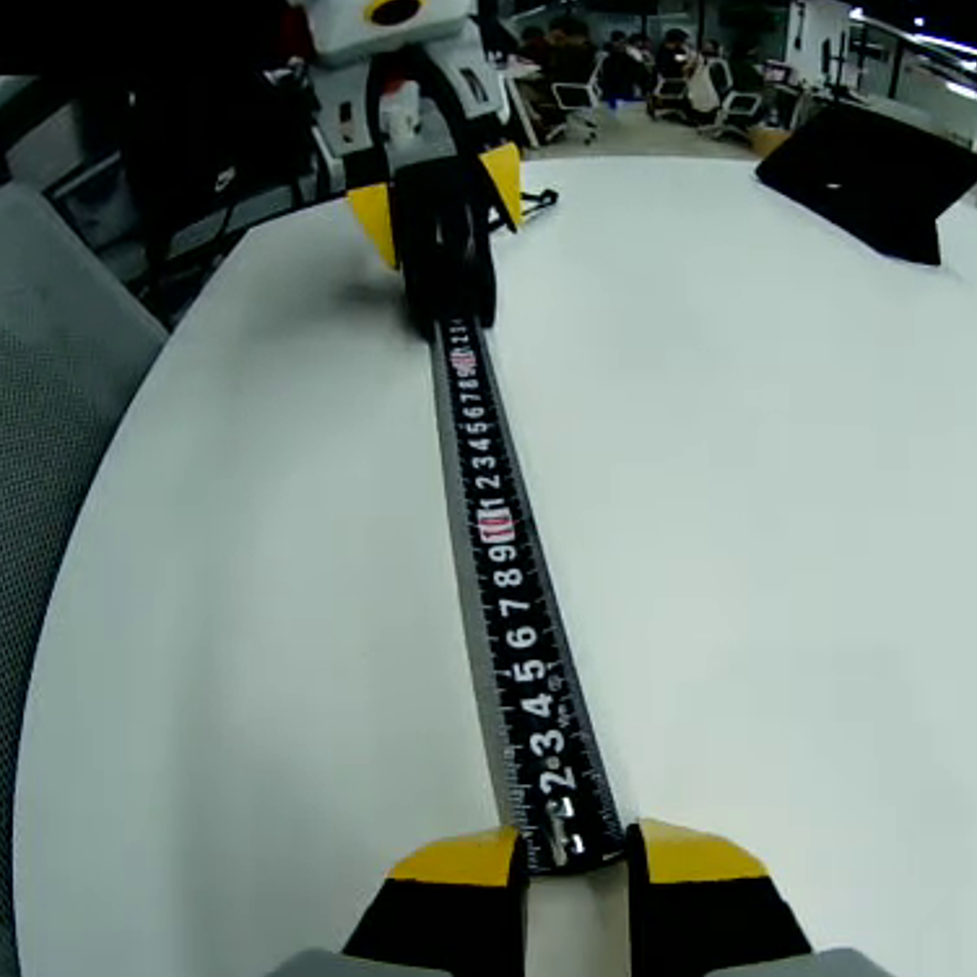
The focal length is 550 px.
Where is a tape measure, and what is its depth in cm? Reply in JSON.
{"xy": [536, 726], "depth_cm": 13.2}
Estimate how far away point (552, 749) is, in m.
0.13
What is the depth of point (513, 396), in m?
0.23
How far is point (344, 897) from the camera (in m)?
0.12
